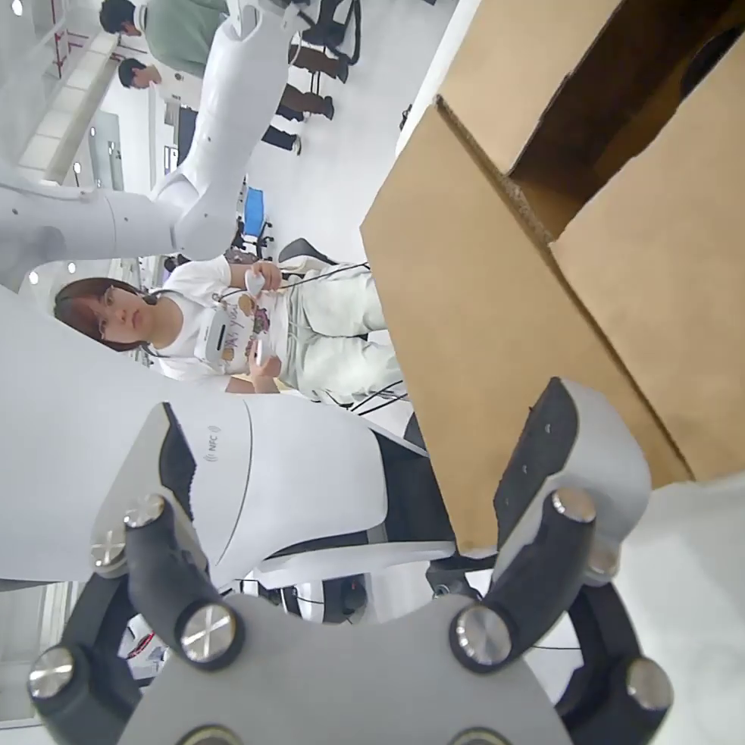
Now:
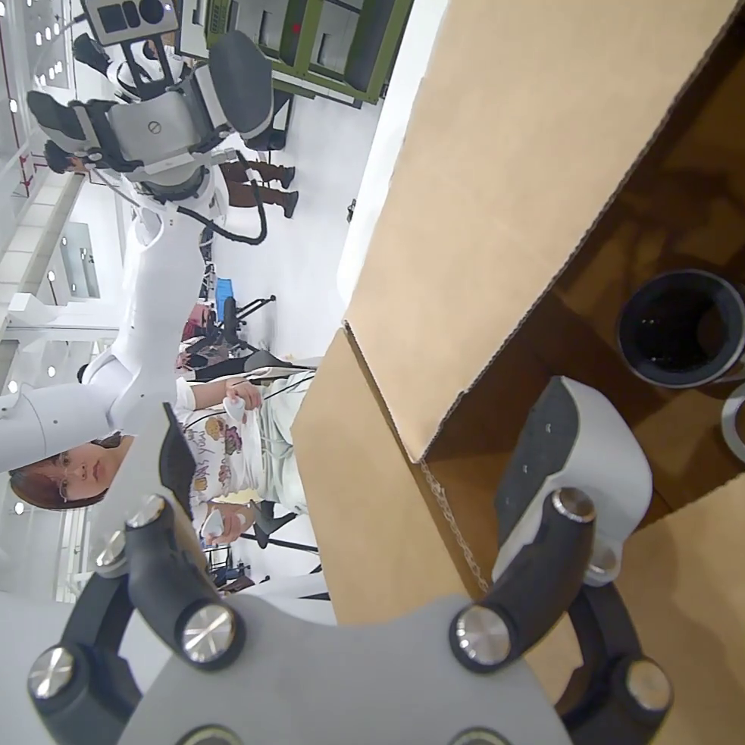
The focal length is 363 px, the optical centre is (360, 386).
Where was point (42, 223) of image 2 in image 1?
[72, 109]
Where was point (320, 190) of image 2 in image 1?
[374, 94]
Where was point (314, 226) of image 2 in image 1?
[360, 137]
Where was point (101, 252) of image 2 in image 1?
[129, 150]
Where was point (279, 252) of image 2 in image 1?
[318, 162]
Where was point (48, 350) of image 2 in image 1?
hidden
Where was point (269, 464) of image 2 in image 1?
[293, 348]
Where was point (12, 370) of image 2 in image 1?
hidden
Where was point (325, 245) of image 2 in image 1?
[366, 156]
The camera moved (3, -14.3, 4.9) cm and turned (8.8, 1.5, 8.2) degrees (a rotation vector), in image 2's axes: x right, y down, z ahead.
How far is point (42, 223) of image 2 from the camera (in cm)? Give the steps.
In image 1: (72, 109)
Lens distortion: too large to triangulate
Estimated depth ≈ 501.0 cm
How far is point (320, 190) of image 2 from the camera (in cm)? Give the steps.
In image 1: (374, 94)
Lens distortion: too large to triangulate
Estimated depth ≈ 233.0 cm
